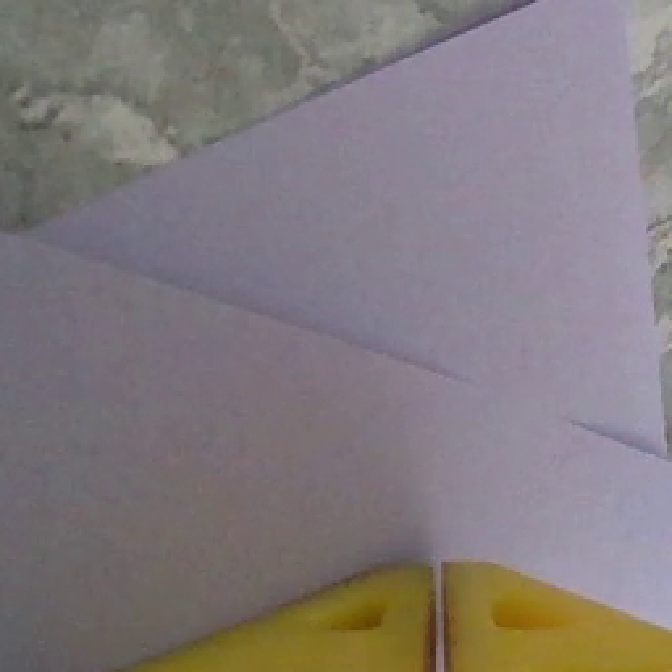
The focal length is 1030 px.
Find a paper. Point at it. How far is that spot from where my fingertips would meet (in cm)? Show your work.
Where the fingertips would meet: at (431, 620), depth ≈ 9.3 cm
Paper: at (3, 460), depth ≈ 6.1 cm
Forward = object depth - fingertip depth = 6.1 - 9.3 = -3.2 cm
Right of the fingertips ≈ -2.6 cm
Down from the fingertips ≈ -2.2 cm
Total distance = √(forward² + right² + down²) = √((-3.2)² + (-2.6)² + (-2.2)²) = 4.7 cm
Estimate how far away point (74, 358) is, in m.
0.062
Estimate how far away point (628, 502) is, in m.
0.110
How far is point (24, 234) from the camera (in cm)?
6.1
